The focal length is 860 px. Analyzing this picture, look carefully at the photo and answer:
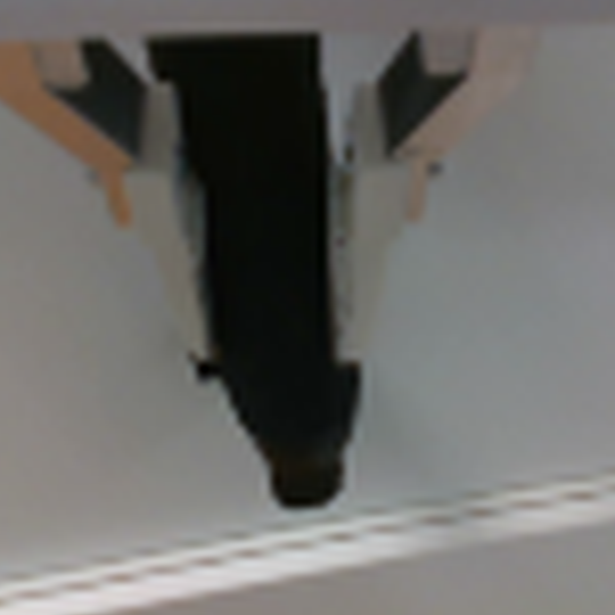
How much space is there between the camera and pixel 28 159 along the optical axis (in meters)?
0.25

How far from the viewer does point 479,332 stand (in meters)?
0.32

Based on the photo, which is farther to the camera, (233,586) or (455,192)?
(233,586)

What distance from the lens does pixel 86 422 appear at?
31.9cm

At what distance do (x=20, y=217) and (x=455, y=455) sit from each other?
19.8 centimetres

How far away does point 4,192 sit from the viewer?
0.26m

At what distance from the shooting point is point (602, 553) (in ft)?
1.25

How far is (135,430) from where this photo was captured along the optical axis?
1.068 ft

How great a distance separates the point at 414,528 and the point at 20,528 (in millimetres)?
162

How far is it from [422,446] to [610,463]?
8.9 centimetres

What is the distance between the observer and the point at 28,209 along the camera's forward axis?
0.862 ft

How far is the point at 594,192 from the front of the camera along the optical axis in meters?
0.29

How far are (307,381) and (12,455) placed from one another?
18.3cm

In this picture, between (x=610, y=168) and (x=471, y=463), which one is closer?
(x=610, y=168)

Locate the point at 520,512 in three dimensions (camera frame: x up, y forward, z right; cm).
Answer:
(-8.9, 37.4, 9.2)

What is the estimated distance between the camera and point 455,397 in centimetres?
33.8

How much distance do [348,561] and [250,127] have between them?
0.26 m

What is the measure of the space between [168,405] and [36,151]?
111mm

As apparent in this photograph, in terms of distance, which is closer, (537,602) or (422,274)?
(422,274)

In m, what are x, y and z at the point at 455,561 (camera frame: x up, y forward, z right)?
(-0.110, 0.373, 0.064)

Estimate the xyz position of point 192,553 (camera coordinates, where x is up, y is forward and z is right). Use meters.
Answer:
(-0.105, 0.367, -0.049)
